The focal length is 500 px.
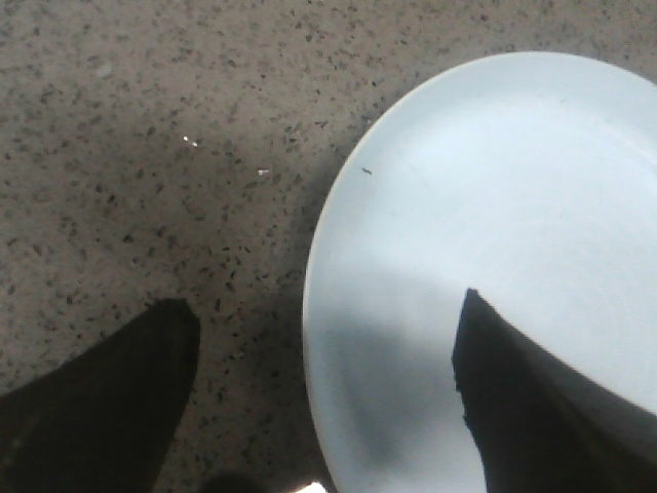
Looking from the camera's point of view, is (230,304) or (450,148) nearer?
(230,304)

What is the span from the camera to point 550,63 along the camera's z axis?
0.181 metres

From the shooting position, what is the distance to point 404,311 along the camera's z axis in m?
0.165

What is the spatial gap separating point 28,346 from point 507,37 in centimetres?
19.8

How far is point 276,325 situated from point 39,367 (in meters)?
0.065

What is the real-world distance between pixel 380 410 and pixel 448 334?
0.033 meters

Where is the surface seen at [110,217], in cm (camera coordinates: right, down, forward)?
(-6.5, -0.2, 15.1)

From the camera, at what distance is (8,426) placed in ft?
0.215

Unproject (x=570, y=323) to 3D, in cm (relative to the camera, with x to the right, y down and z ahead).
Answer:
(8.5, 3.5, 17.9)

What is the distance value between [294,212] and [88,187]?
0.204 feet

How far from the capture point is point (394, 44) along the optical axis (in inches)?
7.47

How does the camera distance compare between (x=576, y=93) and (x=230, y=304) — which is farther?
(x=576, y=93)

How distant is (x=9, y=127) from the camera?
15.0cm

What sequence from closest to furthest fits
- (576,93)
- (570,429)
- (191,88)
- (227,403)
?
(570,429) < (227,403) < (191,88) < (576,93)

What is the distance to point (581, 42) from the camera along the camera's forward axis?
21.3cm

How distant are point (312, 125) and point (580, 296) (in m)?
0.113

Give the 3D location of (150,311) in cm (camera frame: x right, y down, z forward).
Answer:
(-3.7, 1.8, 10.5)

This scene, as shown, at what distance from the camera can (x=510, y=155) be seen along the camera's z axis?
186 mm

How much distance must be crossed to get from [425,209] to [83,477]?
129 mm

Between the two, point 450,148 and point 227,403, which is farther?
point 450,148

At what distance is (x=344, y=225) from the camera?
6.04 inches

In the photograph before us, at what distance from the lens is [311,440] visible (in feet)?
0.490

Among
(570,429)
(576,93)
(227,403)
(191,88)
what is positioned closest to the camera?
(570,429)
